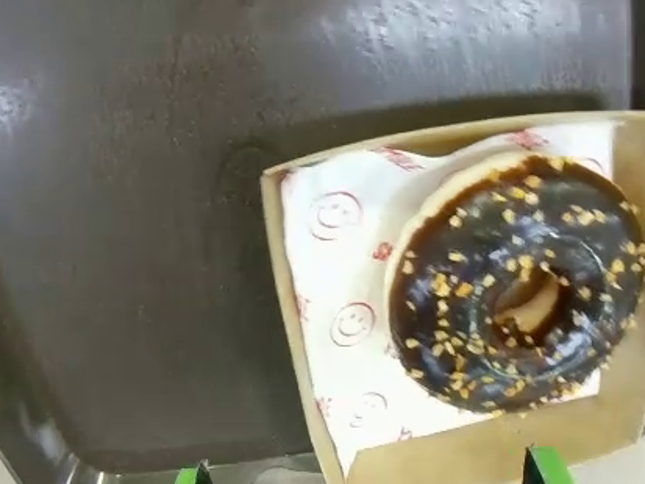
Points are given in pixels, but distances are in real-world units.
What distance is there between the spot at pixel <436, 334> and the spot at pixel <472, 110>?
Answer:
7 cm
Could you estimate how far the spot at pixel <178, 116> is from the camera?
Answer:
18 cm
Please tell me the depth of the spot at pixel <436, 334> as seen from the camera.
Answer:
17 cm
